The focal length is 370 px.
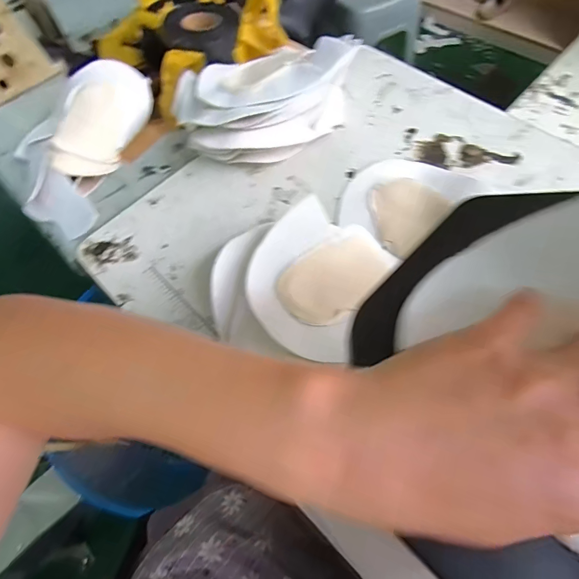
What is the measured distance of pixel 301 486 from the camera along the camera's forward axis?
0.413 ft

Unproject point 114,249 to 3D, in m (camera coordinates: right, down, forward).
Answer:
(-0.210, -0.048, 0.436)

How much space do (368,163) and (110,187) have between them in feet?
1.154

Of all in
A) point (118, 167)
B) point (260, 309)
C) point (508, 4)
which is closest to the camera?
point (260, 309)

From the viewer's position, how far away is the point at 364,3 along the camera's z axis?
1.133 m

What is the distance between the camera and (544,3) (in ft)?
5.012

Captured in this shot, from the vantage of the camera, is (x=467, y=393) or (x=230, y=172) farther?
(x=230, y=172)

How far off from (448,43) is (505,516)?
2.155 metres

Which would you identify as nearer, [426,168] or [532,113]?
[426,168]

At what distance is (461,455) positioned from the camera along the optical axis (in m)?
0.118

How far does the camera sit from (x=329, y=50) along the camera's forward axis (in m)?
0.470

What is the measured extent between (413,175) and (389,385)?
1.271 ft

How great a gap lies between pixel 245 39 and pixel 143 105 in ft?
0.579

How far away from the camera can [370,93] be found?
0.518 meters

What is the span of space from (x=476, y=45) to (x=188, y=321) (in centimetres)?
203.7

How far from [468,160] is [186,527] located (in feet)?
1.867

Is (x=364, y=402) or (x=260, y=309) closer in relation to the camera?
(x=364, y=402)

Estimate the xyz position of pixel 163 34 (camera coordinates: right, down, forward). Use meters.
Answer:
(-0.187, -0.378, 0.542)

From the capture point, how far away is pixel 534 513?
0.113m

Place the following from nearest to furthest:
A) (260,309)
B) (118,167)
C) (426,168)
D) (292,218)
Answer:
(260,309) < (292,218) < (426,168) < (118,167)

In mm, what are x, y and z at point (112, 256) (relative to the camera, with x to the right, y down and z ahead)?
(-210, -39, 432)

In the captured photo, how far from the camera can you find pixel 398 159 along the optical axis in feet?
1.560

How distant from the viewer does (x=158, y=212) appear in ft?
1.510
